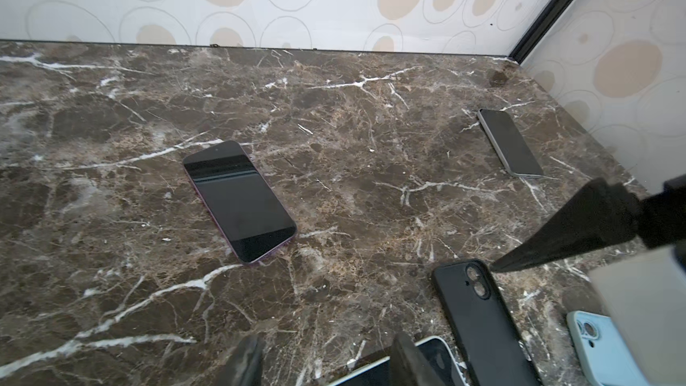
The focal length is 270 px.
Suppose a robot must pull the light blue case at pixel column 608, row 365, not push it, so it ends up further off-centre in the image. Which side of the light blue case at pixel column 608, row 365 should the gripper hold, right or left?
right
Hit the light blue case at pixel column 608, row 365 sideways toward the farthest side edge of the frame. Which way is that, right or left?
left
